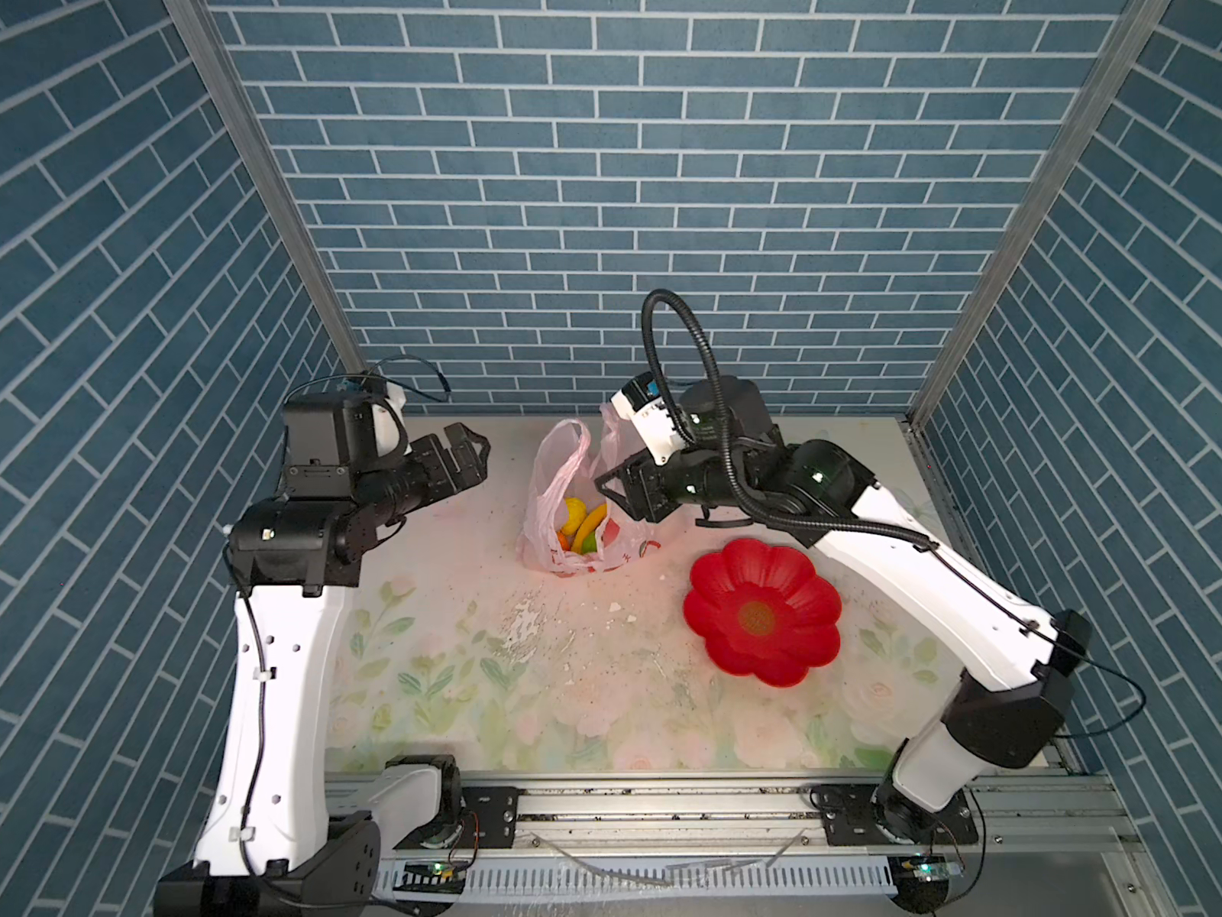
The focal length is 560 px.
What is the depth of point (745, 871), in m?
0.717
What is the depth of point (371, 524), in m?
0.460
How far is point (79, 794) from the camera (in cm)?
58.2
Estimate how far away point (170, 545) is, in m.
0.689
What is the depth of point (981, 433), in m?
1.060
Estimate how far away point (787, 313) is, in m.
1.071
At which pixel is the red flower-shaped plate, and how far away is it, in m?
(763, 611), 0.947 m
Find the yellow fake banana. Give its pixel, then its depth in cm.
(576, 523), 101.1 cm
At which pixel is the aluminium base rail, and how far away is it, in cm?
(773, 844), 74.4 cm
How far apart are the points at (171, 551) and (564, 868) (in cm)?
63.0
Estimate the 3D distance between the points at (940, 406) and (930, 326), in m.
0.199
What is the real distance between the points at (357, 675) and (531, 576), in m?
0.305
